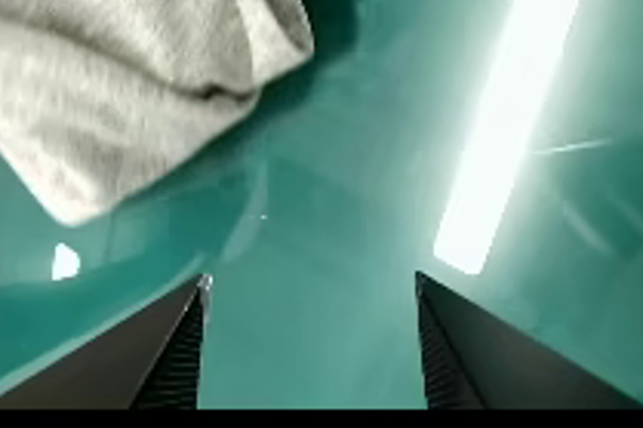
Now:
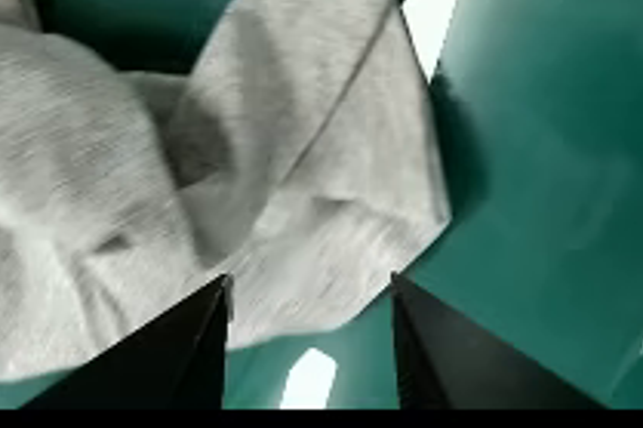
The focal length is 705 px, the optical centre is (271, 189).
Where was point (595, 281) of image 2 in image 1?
out of view
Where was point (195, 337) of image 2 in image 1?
on the gripper
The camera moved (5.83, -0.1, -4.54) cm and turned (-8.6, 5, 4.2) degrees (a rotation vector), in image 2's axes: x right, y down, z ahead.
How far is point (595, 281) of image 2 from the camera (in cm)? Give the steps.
Same point in image 1: out of view, so can't triangulate
Estimated depth ≈ 23.9 cm
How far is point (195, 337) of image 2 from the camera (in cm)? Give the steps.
Same point in image 1: it moves with the camera, so can't triangulate
Estimated depth ≈ 13.2 cm
